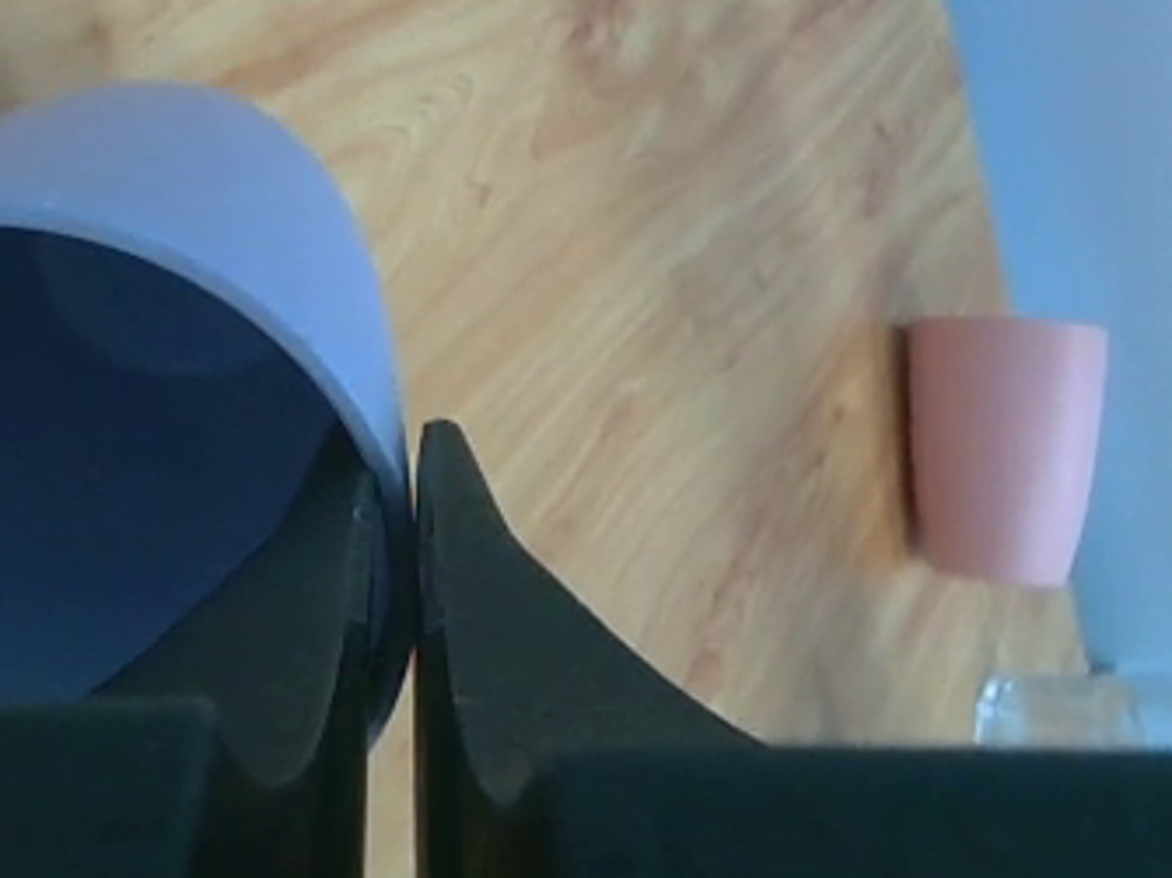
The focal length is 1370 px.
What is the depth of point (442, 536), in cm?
10.8
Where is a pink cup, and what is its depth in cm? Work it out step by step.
Pixel: (1005, 393)
Edges: (985, 577), (1010, 316)
Size in pixels = √((1010 - 985)² + (577 - 316)²) = 262 px
Real size ≈ 10.7 cm
Distance = focal length × real size / size in pixels = 1370 × 10.7 / 262 = 56.0 cm
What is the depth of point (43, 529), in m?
0.190
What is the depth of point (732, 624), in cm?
43.4
